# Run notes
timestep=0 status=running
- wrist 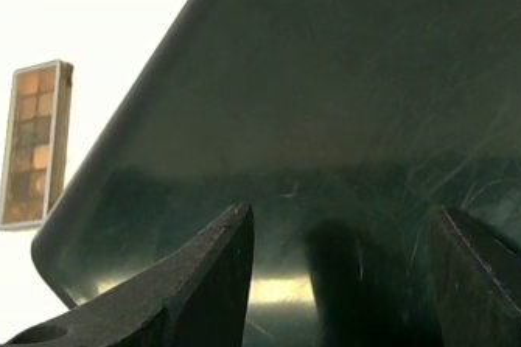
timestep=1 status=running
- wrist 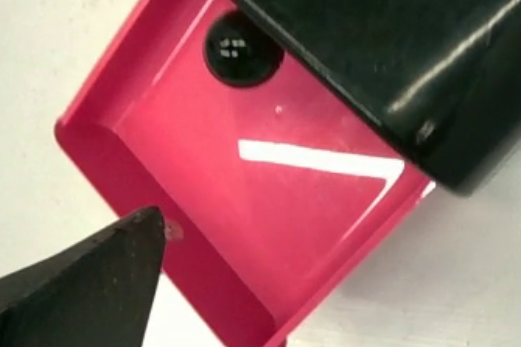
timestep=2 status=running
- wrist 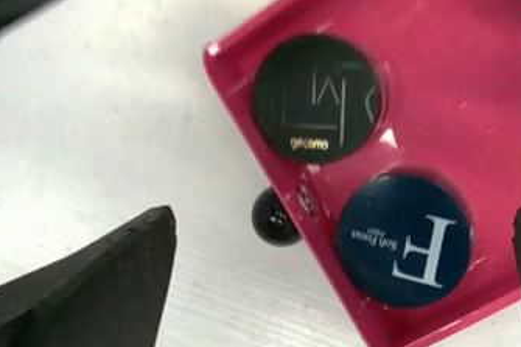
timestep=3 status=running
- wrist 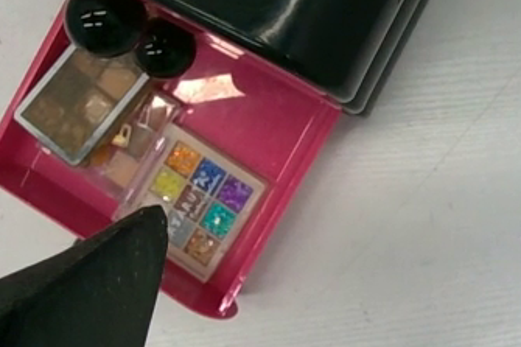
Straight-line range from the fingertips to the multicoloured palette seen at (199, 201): 9 in.
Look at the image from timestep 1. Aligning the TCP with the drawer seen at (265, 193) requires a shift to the left.
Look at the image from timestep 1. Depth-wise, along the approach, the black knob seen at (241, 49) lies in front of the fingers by 4 in.
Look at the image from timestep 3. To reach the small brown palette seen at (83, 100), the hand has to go left.
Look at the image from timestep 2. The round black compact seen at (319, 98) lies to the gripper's left.
